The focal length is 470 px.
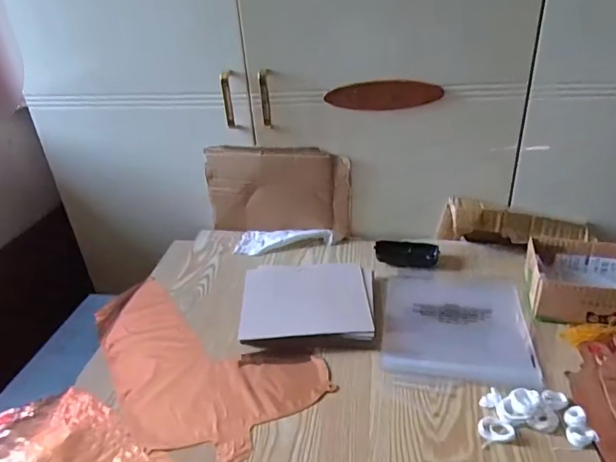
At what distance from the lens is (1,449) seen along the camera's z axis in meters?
0.551

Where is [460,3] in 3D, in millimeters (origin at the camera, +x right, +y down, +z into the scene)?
(331, -496, 1020)

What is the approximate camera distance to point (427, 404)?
1.891ft

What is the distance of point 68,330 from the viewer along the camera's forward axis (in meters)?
0.761

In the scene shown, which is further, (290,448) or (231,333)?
(231,333)

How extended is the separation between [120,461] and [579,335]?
620 mm

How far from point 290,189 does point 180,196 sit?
1.429 feet

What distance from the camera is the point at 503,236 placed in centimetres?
84.2

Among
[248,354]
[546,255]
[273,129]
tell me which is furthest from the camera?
[273,129]

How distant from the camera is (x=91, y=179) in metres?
1.106

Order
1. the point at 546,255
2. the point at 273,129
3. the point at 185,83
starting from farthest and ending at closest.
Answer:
the point at 185,83 > the point at 273,129 > the point at 546,255

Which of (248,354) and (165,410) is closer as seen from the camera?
(165,410)

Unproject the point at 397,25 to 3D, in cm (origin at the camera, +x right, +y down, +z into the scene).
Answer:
(20.9, -48.1, 109.5)

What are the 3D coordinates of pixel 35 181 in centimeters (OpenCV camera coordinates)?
(-74.9, -13.6, 127.8)

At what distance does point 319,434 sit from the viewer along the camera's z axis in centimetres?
55.0

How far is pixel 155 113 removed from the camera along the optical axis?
1.125m

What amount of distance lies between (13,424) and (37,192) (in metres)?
0.856

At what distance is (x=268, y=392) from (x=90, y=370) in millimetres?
265

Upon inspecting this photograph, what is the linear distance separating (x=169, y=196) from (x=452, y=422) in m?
0.903

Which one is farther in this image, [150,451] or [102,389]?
[102,389]

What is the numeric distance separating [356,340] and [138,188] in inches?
29.81

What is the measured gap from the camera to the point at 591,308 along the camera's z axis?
657 mm

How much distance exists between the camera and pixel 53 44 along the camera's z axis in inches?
40.28
